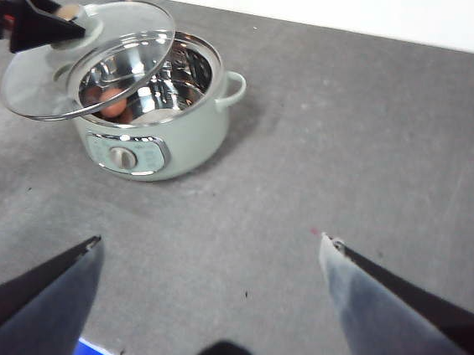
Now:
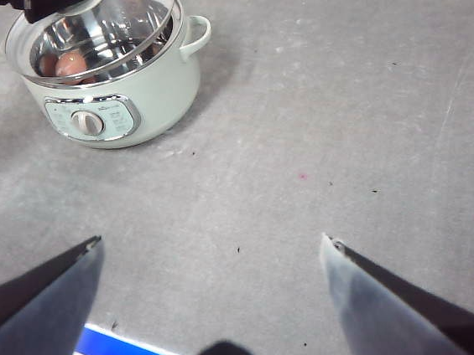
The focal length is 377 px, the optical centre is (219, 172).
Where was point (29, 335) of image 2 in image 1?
on the gripper
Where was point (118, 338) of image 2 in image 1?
out of view
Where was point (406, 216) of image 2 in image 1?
hidden
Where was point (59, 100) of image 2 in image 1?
[99, 135]
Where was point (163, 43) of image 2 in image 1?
[200, 92]
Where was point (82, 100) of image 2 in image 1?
[120, 138]
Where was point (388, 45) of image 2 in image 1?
[407, 116]
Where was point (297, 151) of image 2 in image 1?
[311, 206]
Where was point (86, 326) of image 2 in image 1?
[96, 349]
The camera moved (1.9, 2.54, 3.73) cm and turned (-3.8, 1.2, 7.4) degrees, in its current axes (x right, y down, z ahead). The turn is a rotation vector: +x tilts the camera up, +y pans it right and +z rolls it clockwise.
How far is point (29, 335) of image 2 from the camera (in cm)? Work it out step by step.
In image 1: it moves with the camera, so can't triangulate
Depth by eye ~ 8.5 cm
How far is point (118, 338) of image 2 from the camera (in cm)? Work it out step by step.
In image 1: out of view, so can't triangulate
Depth by eye ~ 41.4 cm
